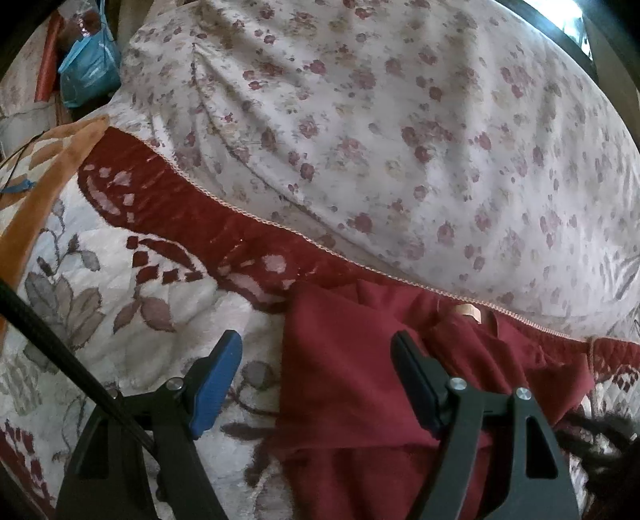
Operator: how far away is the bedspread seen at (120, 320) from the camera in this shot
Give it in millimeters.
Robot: roughly 184 millimeters
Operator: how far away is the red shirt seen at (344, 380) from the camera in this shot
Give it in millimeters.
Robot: roughly 153 millimeters
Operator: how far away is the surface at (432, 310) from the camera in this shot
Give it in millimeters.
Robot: roughly 262 millimeters
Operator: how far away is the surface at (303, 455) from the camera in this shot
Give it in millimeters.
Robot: roughly 123 millimeters
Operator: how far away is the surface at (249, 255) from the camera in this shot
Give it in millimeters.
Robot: roughly 273 millimeters
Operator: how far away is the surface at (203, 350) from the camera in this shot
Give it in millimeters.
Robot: roughly 170 millimeters
